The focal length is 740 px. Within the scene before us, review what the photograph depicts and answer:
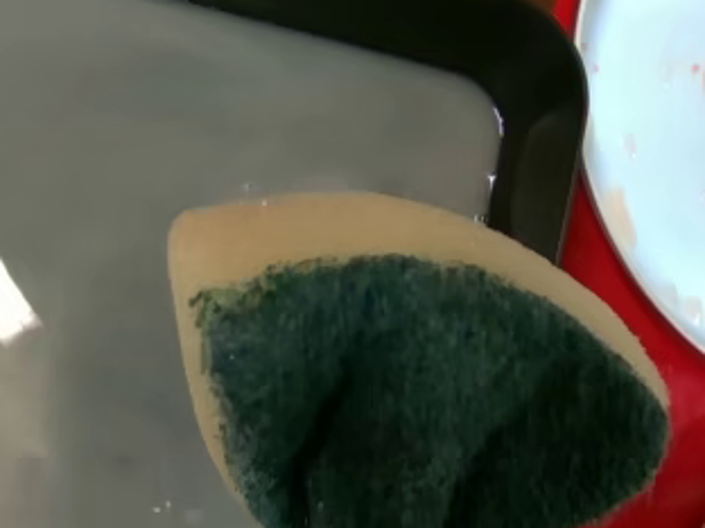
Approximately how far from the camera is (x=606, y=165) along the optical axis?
216mm

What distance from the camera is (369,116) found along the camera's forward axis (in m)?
0.211

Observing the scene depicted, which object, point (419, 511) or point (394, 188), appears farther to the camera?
point (394, 188)

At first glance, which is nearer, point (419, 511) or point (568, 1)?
point (419, 511)

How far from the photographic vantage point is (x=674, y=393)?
0.220m

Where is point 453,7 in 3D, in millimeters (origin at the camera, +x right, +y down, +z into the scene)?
(26, -65, 186)

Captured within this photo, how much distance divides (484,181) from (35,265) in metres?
0.126

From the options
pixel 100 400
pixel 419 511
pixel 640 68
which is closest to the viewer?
pixel 419 511

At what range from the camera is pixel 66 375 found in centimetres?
19.7

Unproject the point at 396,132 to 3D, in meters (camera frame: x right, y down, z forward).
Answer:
(0.013, -0.038, 0.212)

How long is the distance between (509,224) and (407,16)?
0.203ft

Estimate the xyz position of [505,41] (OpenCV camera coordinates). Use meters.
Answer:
(0.040, -0.058, 0.192)

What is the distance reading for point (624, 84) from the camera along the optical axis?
0.719 feet

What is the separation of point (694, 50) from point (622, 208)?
0.056 meters

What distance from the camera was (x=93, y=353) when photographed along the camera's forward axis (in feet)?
0.649

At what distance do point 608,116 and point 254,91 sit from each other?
0.105 metres

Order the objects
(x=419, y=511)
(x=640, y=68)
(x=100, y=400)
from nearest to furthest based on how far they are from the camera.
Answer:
(x=419, y=511), (x=100, y=400), (x=640, y=68)

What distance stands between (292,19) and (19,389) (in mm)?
124

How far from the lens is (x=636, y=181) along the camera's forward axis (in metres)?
0.219

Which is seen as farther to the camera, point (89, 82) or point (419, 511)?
point (89, 82)

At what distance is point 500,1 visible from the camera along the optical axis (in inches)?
7.06

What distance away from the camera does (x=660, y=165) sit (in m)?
0.220

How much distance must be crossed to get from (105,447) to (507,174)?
0.134 meters
